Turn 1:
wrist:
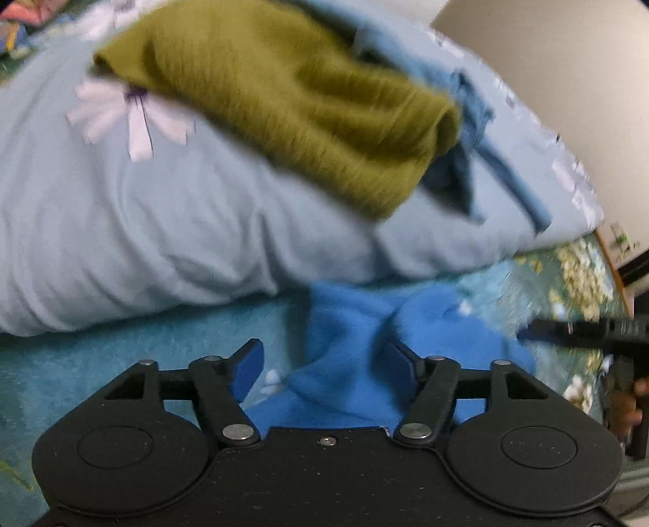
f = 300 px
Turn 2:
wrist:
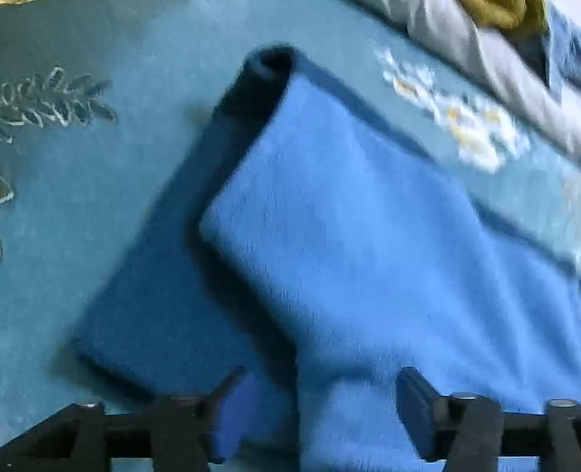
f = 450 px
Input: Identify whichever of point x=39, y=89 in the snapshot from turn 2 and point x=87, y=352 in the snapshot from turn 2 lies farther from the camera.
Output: Point x=39, y=89 in the snapshot from turn 2.
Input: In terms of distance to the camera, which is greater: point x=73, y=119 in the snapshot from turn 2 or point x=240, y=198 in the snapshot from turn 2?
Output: Point x=73, y=119 in the snapshot from turn 2.
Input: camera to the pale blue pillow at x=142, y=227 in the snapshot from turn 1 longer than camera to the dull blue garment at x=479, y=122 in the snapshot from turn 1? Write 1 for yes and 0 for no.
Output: 0
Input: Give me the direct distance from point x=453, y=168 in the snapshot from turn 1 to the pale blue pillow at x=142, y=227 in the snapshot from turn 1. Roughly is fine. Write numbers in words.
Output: Twenty-six centimetres.
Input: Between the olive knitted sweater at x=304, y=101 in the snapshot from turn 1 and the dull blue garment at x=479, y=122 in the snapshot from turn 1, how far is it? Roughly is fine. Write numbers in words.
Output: Twenty-nine centimetres.
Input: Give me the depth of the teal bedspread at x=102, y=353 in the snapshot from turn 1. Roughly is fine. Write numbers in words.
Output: Fifteen centimetres.
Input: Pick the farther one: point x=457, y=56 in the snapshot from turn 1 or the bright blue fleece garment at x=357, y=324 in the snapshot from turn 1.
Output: Point x=457, y=56 in the snapshot from turn 1.
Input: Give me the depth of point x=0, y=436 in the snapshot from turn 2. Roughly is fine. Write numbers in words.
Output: Seventeen centimetres.
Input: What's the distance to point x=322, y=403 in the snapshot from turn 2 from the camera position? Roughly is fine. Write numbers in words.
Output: Twenty centimetres.
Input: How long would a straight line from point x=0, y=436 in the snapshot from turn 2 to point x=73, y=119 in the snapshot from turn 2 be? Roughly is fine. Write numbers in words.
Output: Twenty centimetres.
